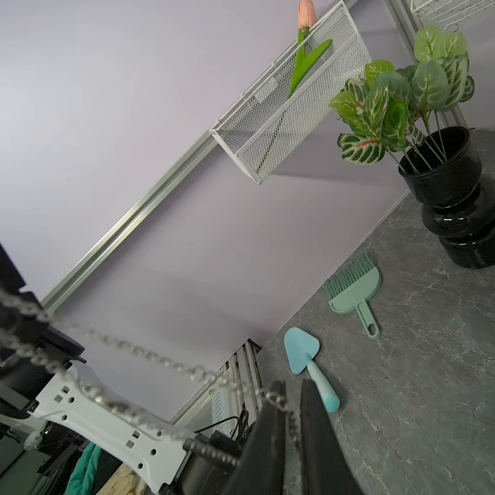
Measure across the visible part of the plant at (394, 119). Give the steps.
True span ≈ 17.4 cm
Opposite edges: (342, 152), (468, 74)
Span in the image = √((468 - 342)² + (152 - 74)²) = 148 px
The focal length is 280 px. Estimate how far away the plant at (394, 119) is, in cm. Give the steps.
Distance = focal length × true span / span in the image = 280 × 17.4 / 148 = 32.9 cm
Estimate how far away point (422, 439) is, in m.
0.326
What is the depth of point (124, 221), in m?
0.517
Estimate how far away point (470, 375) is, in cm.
33.4
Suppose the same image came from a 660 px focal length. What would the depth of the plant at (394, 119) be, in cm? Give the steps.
Distance = focal length × true span / span in the image = 660 × 17.4 / 148 = 77.6 cm
